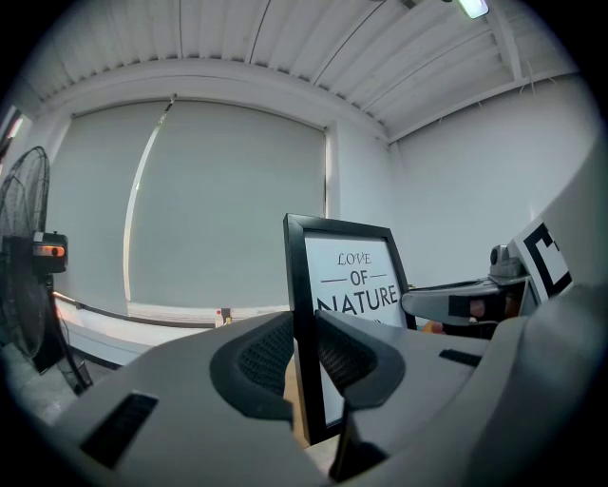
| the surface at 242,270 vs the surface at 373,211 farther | The surface at 373,211 |
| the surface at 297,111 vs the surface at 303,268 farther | The surface at 297,111 |
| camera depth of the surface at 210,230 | 4 feet |
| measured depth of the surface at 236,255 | 4 feet |
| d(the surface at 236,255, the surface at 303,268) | 4 feet |
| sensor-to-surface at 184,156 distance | 3 feet |
